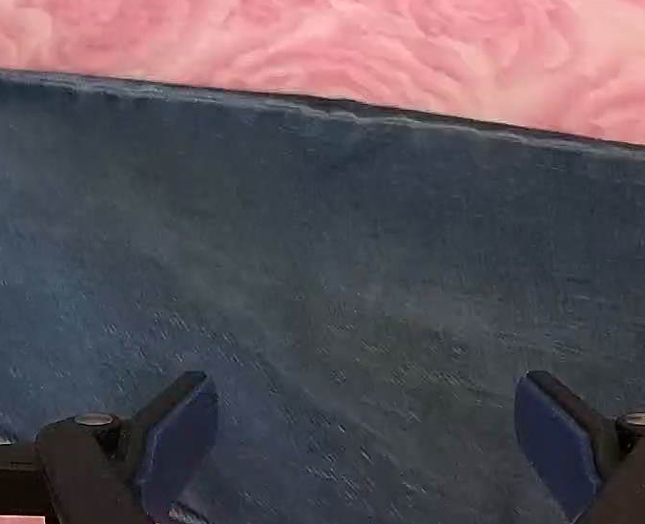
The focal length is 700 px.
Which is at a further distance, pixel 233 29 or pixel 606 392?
pixel 233 29

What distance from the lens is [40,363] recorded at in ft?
0.713

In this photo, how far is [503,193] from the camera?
0.809 feet

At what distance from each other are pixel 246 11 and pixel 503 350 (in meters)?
0.196

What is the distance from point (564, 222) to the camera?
0.241 m

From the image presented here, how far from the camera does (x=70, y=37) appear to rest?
1.023 feet

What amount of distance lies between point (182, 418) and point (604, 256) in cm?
17.5

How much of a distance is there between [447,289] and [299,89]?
0.360ft

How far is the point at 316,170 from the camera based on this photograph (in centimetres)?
25.3

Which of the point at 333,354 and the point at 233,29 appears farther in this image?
the point at 233,29

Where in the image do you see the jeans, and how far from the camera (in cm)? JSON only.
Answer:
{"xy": [362, 241], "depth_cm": 24.0}

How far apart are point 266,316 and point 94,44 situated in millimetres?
166

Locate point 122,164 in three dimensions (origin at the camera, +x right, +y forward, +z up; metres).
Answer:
(-0.073, 0.256, 0.035)

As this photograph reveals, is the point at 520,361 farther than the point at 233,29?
No

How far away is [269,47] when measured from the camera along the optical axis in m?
0.304

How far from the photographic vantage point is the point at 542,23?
31.1cm

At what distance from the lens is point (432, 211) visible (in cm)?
24.4

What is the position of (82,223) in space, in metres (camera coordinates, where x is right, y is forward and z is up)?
(-0.084, 0.242, 0.013)
